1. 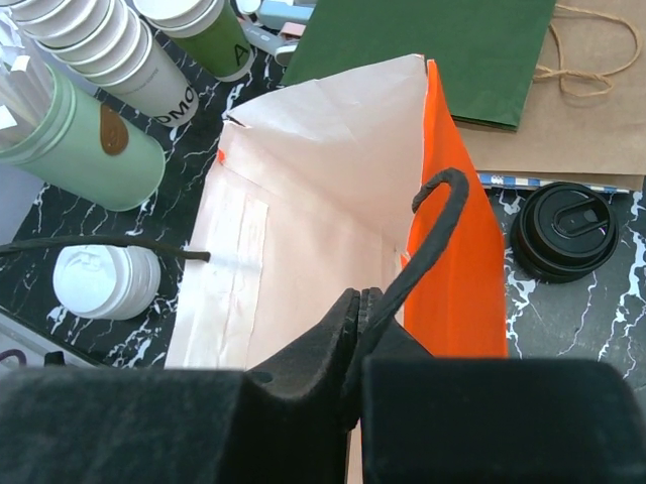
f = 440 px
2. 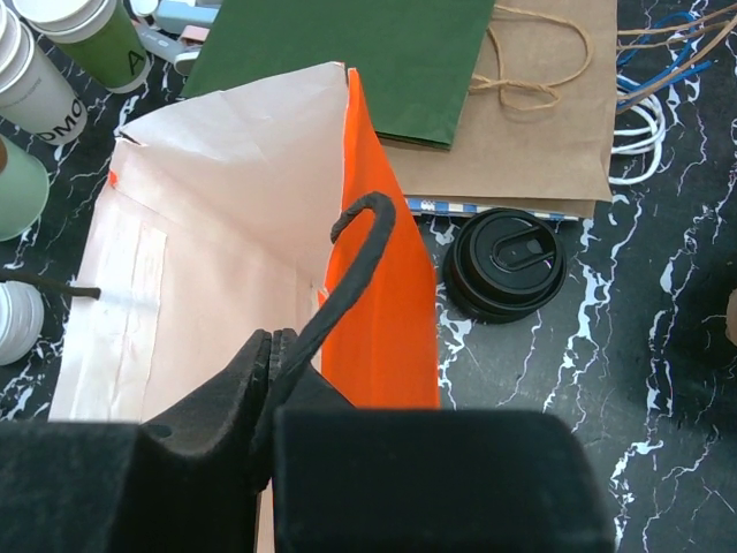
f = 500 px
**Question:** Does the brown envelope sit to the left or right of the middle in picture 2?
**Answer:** right

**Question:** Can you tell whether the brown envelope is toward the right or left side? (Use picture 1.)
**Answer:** right

